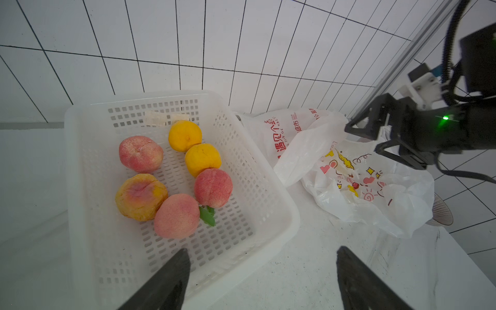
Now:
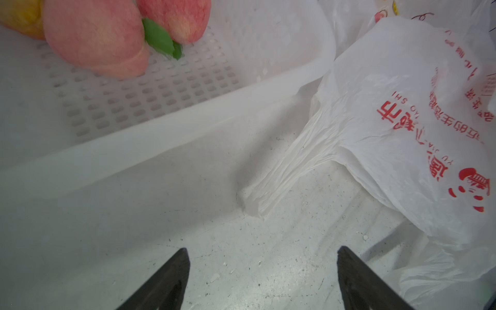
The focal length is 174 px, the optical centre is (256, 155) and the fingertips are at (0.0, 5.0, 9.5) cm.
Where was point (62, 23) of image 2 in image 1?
[166, 223]
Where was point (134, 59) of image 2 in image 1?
[192, 229]
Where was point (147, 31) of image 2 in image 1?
[201, 214]
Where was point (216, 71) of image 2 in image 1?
[233, 219]
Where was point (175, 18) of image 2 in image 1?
[214, 201]
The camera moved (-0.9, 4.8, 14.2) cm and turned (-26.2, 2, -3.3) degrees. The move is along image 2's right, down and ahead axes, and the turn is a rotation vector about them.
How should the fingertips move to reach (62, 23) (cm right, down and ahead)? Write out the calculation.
In image 1: (166, 223)
Lens distortion: small, but non-square pixels can throw off triangulation
Estimated depth: about 11.9 cm
Right of the camera: about -13.2 cm
Down from the camera: about -8.4 cm
Offset = (right, down, depth) - fingertips = (-13.2, -8.4, 11.9) - (0.0, 5.0, 9.5) = (-13.2, -13.4, 2.4) cm
Is that point where the fingertips would close? no
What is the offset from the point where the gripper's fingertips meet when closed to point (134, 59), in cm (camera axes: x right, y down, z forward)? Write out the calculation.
In image 1: (192, 229)
Lens distortion: small, but non-square pixels can throw off triangulation
Estimated depth: about 14.4 cm
Right of the camera: about -10.1 cm
Down from the camera: about -7.4 cm
Offset = (right, down, depth) - fingertips = (-10.1, -7.4, 14.4) - (0.0, 5.0, 9.5) = (-10.1, -12.4, 4.9) cm
Is that point where the fingertips would close? no
